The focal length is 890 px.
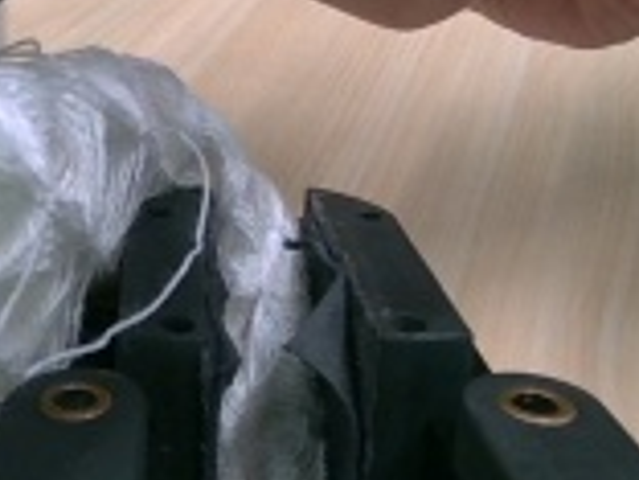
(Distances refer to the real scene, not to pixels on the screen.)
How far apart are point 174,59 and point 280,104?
0.115ft

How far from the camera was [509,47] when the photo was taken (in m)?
0.276

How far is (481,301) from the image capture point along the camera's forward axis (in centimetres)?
19.2

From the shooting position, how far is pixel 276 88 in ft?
0.791

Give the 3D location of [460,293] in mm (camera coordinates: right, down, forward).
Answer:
(29, 11, 193)

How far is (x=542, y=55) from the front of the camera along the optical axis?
274 millimetres

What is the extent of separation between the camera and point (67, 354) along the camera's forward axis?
8.4 centimetres

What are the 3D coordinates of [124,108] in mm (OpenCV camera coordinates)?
(-22, -15, 97)

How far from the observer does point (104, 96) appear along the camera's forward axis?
96 mm

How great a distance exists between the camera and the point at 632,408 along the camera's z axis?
7.01 inches

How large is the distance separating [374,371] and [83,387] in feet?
0.080

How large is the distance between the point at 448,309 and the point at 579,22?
0.100 m

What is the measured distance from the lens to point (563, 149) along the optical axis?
238 millimetres

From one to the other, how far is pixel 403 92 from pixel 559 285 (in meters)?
0.075

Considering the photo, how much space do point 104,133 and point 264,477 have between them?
40 mm

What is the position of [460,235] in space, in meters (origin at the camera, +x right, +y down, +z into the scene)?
(0.031, -0.001, 0.207)

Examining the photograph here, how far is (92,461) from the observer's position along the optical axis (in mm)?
62
